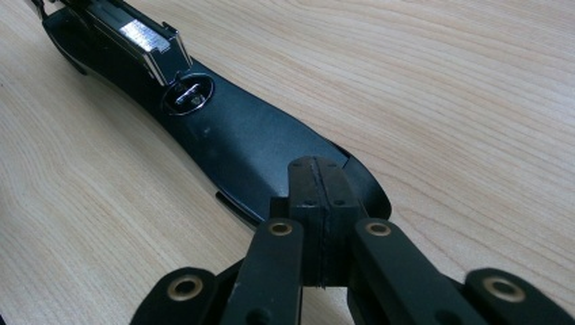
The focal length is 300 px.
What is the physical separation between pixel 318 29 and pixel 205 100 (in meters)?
0.093

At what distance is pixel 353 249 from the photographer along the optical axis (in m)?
0.068

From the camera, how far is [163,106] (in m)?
0.142

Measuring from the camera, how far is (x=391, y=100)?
15.4 centimetres

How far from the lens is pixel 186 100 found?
142mm

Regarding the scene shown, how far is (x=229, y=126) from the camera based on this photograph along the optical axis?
0.134 metres

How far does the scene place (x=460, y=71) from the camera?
16.0cm

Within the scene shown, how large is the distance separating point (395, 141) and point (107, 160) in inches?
5.73

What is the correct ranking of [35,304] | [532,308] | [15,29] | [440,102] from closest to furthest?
[532,308]
[35,304]
[440,102]
[15,29]

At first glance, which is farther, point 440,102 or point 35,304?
point 440,102

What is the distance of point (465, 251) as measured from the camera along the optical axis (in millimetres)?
114

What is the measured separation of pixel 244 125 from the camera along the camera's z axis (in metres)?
0.133

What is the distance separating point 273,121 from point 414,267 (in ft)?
0.301

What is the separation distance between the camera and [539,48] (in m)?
0.163

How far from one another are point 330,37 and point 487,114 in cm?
9.8

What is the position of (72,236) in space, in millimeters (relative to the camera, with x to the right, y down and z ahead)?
(-98, 34, 133)

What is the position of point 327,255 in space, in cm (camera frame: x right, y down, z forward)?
(1.0, 2.3, 7.4)

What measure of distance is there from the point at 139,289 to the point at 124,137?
0.266 ft

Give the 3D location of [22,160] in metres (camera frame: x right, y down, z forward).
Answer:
(-0.142, -0.001, 0.157)

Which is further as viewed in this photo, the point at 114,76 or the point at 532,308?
the point at 114,76

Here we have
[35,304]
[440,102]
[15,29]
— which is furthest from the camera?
[15,29]

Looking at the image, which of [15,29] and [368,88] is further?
[15,29]

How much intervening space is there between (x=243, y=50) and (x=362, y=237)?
6.06 inches
